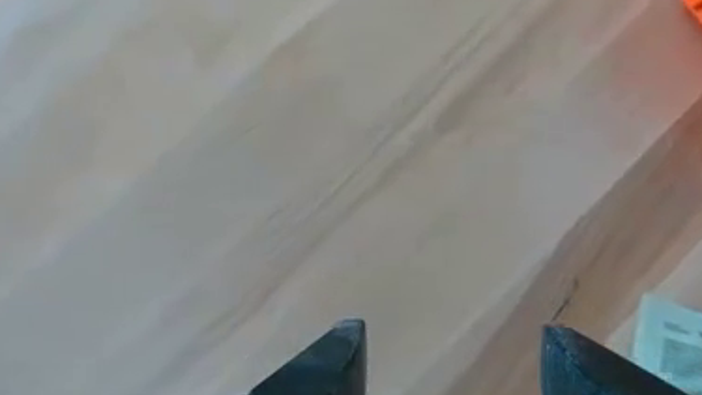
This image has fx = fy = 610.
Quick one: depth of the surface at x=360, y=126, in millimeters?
252 mm from the camera.
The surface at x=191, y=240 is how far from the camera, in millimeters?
I'd say 245 mm.
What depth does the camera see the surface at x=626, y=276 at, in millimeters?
Around 244 mm.
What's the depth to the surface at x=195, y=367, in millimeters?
The surface at x=195, y=367 sits about 238 mm away.
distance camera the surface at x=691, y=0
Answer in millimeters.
I'd say 249 mm.
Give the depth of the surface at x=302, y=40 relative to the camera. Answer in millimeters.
257 mm.
